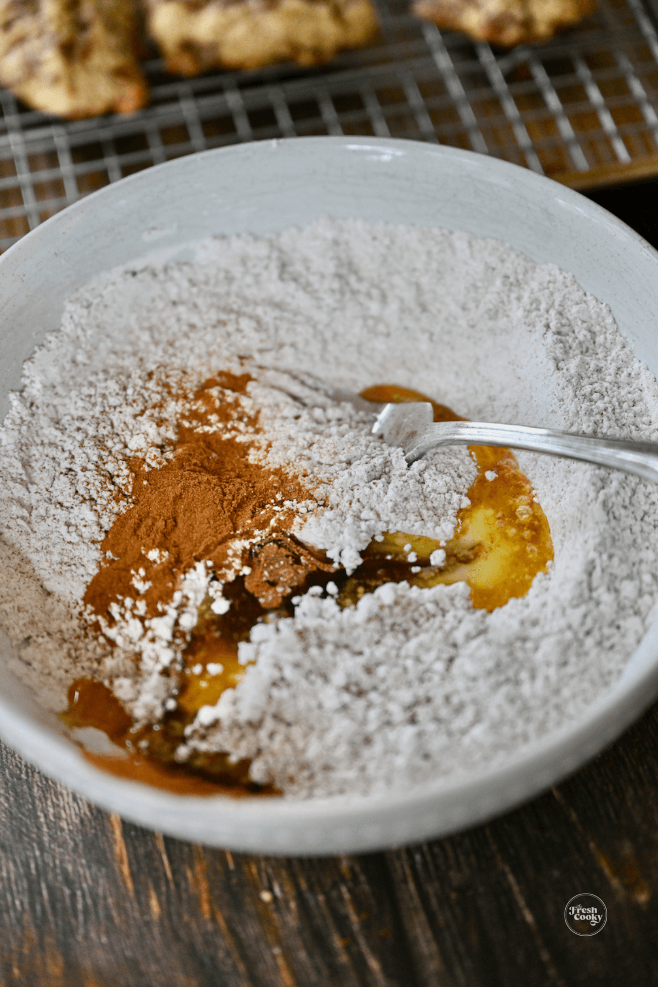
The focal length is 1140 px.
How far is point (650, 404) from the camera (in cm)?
34.6
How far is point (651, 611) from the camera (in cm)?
31.0
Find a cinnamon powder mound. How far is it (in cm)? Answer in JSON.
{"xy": [206, 513], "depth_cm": 35.0}
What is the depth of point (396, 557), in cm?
34.7
